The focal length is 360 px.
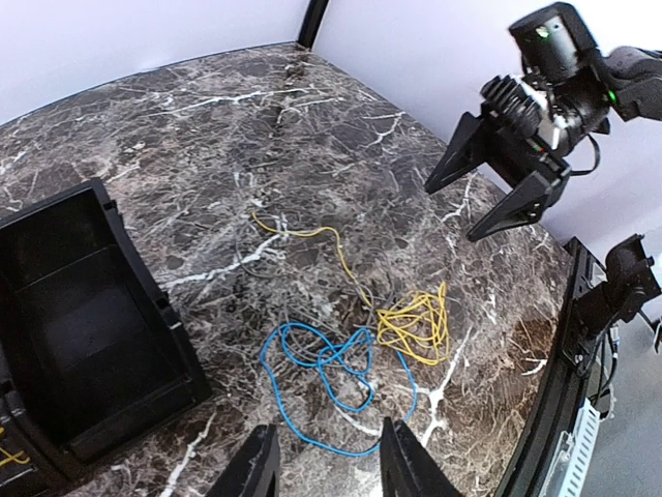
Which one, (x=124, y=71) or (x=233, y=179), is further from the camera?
(x=124, y=71)

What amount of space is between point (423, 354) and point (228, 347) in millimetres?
182

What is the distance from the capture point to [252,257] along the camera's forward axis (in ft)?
1.09

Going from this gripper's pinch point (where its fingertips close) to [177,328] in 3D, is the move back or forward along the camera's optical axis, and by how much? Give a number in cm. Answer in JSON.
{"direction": "forward", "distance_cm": 10.3}

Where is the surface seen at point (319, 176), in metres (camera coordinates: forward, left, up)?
(0.429, 0.004, 0.090)

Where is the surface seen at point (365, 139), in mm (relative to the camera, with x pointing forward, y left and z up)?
(512, -65, 165)

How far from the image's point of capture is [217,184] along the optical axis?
0.37 m

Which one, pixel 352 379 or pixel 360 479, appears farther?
pixel 352 379

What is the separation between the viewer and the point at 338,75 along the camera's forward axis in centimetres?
62.8

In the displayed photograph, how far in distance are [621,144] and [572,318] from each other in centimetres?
32.1

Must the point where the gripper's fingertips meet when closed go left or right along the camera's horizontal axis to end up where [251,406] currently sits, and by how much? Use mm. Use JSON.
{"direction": "left", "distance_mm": 57}

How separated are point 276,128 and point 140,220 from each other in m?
0.23

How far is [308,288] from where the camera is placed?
33.0cm

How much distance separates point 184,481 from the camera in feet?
0.66

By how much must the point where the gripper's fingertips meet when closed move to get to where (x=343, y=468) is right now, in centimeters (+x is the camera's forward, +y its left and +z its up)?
(14.8, -1.4, -11.6)

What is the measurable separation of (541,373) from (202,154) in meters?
0.48

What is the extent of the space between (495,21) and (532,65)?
1.171 ft

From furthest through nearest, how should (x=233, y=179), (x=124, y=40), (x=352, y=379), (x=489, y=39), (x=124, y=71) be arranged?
(x=489, y=39), (x=124, y=71), (x=124, y=40), (x=233, y=179), (x=352, y=379)

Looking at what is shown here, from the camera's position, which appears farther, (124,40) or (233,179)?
(124,40)

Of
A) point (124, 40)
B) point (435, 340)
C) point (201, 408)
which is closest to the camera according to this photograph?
point (201, 408)

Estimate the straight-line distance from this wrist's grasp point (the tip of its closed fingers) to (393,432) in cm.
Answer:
2.1

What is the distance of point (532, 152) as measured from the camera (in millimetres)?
245

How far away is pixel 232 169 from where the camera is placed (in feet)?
1.28

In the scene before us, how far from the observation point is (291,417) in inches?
10.02

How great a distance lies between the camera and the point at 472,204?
50.3 centimetres

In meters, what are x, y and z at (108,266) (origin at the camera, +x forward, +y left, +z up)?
(0.273, 0.188, -0.015)

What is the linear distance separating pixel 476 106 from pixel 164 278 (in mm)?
601
